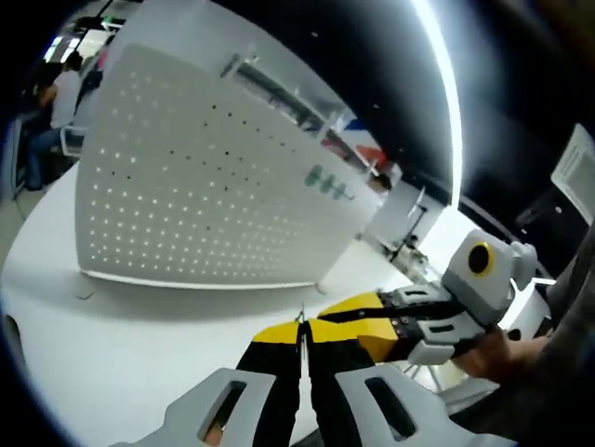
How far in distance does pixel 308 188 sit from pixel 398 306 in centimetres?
31.0

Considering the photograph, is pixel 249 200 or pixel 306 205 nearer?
pixel 249 200

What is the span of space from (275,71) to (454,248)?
5.674 metres

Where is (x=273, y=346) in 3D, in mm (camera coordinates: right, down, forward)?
(-12, 52, 75)

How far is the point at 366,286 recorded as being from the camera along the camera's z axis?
0.946 metres

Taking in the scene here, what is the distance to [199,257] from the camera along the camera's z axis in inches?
13.22

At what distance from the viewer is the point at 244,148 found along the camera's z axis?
0.895ft

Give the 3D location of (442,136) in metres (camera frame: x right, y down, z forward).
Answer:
(2.483, -1.596, 2.531)

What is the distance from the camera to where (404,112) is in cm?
257.8

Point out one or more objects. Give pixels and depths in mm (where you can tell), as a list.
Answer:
- white table [102,345]
- white perforated mounting plate [214,177]: 271 mm

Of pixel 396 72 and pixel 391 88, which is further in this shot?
pixel 391 88

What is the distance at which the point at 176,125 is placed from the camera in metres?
0.192

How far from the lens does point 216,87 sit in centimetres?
19.2

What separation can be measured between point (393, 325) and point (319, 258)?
0.486 m

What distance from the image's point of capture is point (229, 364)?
26.2 centimetres

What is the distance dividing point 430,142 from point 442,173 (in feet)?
3.894

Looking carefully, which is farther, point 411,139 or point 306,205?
point 411,139

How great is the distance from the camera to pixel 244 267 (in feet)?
1.398
